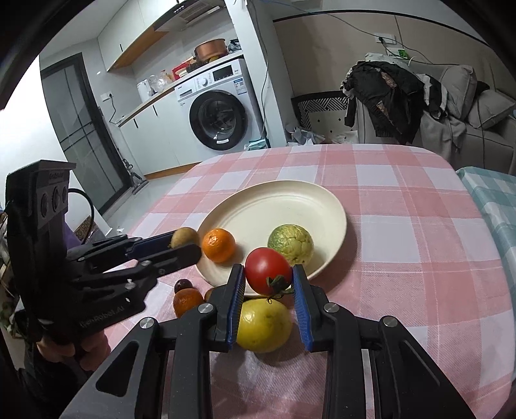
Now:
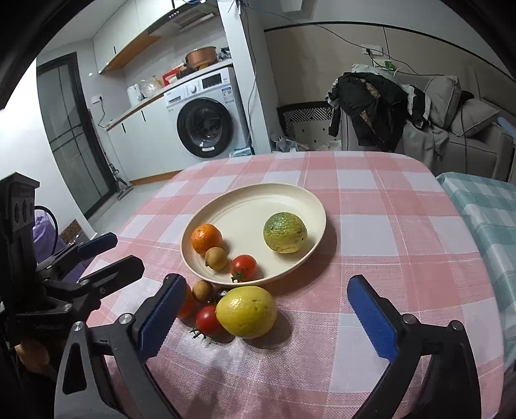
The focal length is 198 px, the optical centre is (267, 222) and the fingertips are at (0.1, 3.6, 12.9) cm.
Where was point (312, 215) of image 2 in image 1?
[330, 216]
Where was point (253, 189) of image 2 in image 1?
[267, 186]
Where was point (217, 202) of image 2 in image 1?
[230, 201]
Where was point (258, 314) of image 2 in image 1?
[271, 330]
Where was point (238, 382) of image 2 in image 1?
[249, 394]
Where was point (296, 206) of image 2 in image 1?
[313, 205]
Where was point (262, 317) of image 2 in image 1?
[275, 333]
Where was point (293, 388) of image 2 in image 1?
[304, 402]
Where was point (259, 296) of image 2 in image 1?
[272, 312]
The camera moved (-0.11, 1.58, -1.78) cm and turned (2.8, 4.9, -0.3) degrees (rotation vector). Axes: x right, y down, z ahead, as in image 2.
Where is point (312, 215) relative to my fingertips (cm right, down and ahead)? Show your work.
Same point in image 1: (330, 216)
Lens distortion: small
Without the rotation = (330, 216) rotated by (-2.8, -4.9, 0.3) degrees = (312, 226)
Shift in y = 226 - 215 = 11 px
Pixels from centre = 226 - 222 = 4 px
Depth = (focal length · move down - pixels from centre · move ahead) / shift = (198 · 1.58 - 4 · (-1.78)) / 11 = (312.84 - (-7.12)) / 11 = 319.96 / 11 = 29.1 cm
Right of the camera ≈ 6.8 cm
Down from the camera ≈ -1.1 cm
Offset = (right, down, depth) - fingertips = (6.8, -1.1, 29.1) - (0.1, 3.6, 12.9) = (6.7, -4.7, 16.2) cm
Between the fingers? no
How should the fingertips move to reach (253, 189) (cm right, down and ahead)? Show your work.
Same point in image 1: (267, 186)
Lens distortion: small
Without the rotation = (267, 186) rotated by (-2.8, -4.9, 0.3) degrees = (250, 196)
Shift in y = 196 - 189 = 7 px, too small to triangulate
Estimated depth ≈ 35.7 cm
Right of the camera ≈ -2.5 cm
Down from the camera ≈ -6.1 cm
Offset = (right, down, depth) - fingertips = (-2.5, -6.1, 35.7) - (0.1, 3.6, 12.9) = (-2.6, -9.7, 22.8) cm
Between the fingers? no
